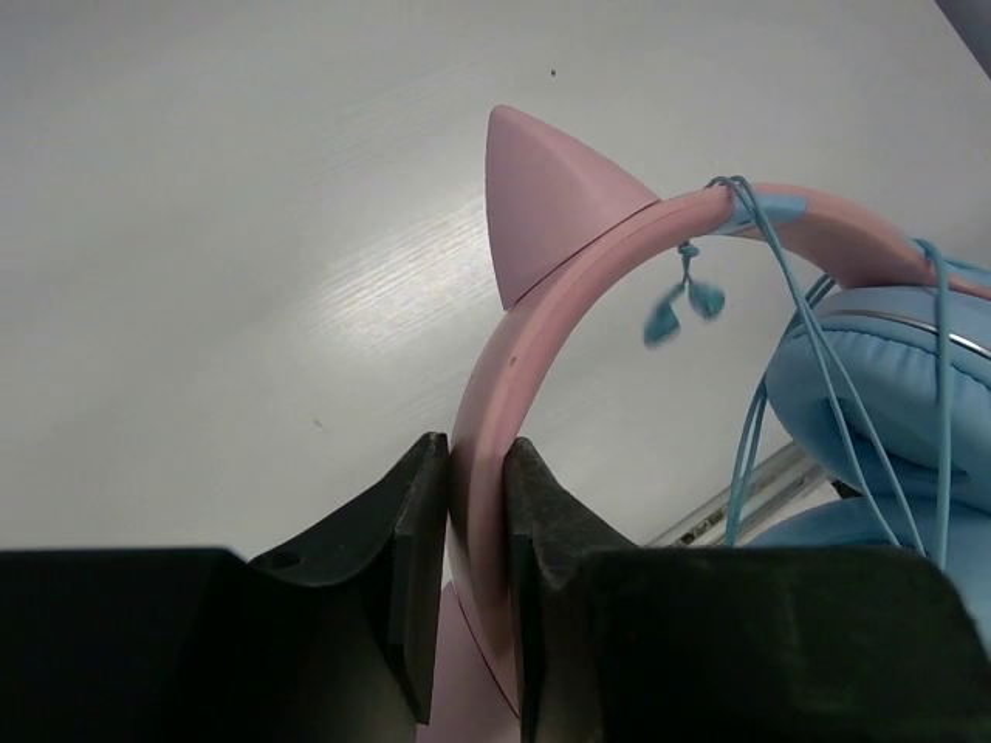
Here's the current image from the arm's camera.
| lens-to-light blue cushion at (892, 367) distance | 157 millimetres |
